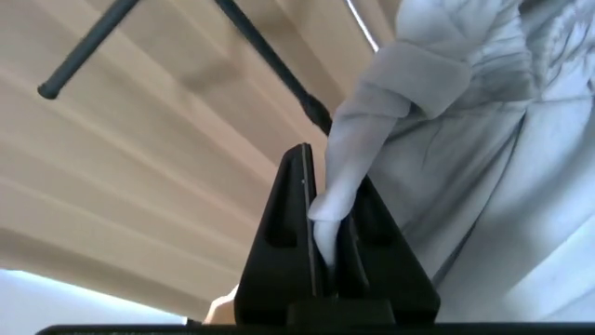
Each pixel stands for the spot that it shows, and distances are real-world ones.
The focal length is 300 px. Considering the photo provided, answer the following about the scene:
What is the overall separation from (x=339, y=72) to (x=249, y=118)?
0.865ft

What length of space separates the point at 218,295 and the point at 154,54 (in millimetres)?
1301

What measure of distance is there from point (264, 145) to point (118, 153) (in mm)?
386

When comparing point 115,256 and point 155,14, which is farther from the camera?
point 115,256

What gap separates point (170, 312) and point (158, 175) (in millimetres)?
887

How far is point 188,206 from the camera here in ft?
3.260

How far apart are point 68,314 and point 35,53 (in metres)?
0.999

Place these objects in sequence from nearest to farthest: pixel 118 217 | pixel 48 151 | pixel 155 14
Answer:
pixel 155 14
pixel 48 151
pixel 118 217

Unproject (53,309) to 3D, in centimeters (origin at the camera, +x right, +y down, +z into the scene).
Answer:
(-89.1, 52.0, 110.1)

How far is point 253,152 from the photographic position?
871mm

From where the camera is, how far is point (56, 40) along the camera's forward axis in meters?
0.594

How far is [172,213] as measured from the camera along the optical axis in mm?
1002

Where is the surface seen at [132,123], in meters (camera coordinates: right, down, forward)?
(-0.402, -0.112, 0.743)

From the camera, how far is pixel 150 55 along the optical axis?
0.634m

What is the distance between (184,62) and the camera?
0.666m

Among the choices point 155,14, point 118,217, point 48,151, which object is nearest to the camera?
point 155,14

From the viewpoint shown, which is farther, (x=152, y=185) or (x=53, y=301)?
(x=53, y=301)

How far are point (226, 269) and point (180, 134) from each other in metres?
0.787

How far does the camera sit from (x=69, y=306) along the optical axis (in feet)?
3.738

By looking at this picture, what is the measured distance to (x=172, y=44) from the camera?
635 mm

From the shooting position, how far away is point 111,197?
89.6cm

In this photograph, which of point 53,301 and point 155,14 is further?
point 53,301

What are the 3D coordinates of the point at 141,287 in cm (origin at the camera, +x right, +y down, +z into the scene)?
(-68.1, 52.8, 133.2)
